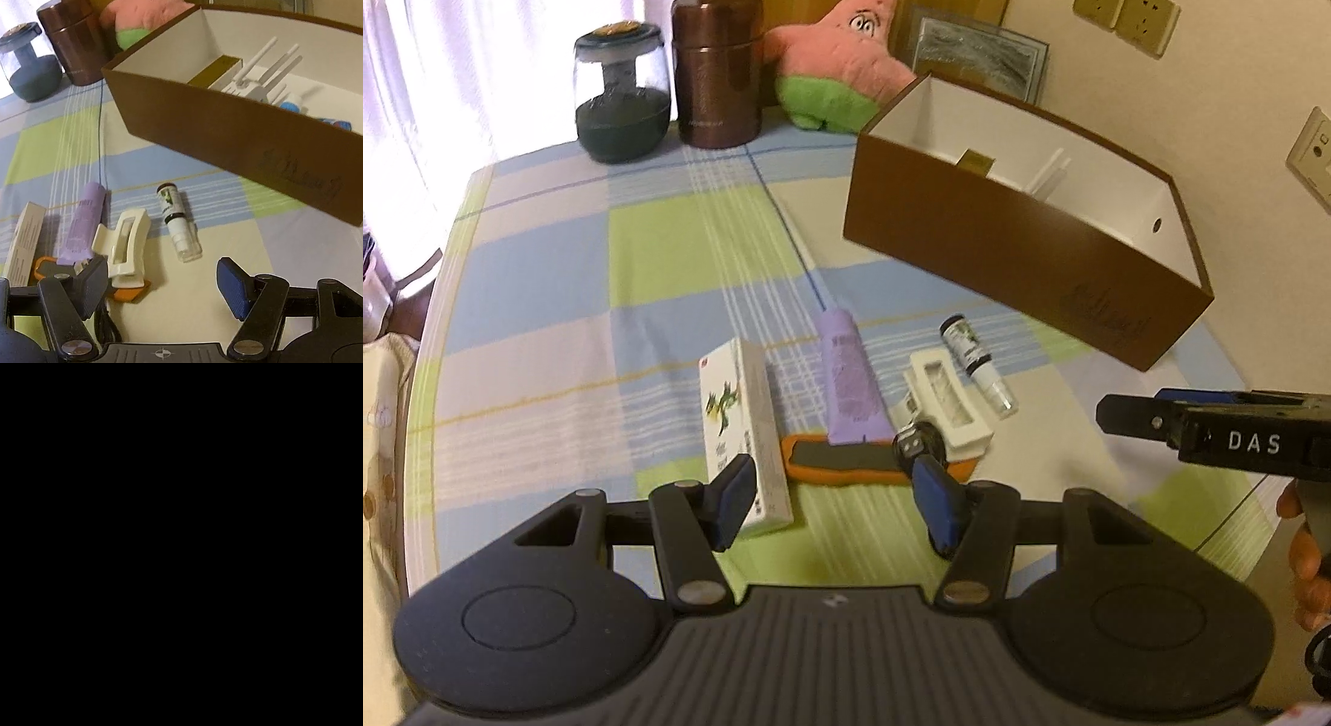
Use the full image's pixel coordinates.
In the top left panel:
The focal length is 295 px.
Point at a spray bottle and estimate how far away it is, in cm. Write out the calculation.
Pixel: (179, 222)
Endpoints: (163, 184), (192, 260)
Apparent size = √((192 − 163)² + (260 − 184)²) = 81 px
Physical size ≈ 8.9 cm
Depth = focal length × physical size ÷ apparent size = 295 × 8.9 ÷ 81 = 32.4 cm
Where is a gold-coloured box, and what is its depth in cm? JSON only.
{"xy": [214, 73], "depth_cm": 37.5}
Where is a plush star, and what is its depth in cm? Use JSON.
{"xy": [153, 5], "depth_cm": 45.5}
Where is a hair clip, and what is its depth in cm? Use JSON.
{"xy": [124, 242], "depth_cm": 29.5}
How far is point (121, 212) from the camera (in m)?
0.35
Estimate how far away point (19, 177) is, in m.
0.44
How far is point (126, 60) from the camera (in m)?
0.37
